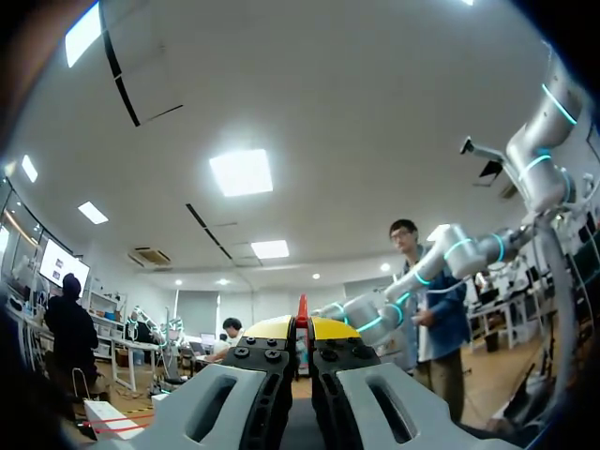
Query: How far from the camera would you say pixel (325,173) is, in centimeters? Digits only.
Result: 215.3
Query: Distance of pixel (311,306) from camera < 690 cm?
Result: yes
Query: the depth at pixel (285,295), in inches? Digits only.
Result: 204.2
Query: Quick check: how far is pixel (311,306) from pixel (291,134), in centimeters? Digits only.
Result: 441.3
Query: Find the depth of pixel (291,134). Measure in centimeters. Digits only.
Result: 166.6
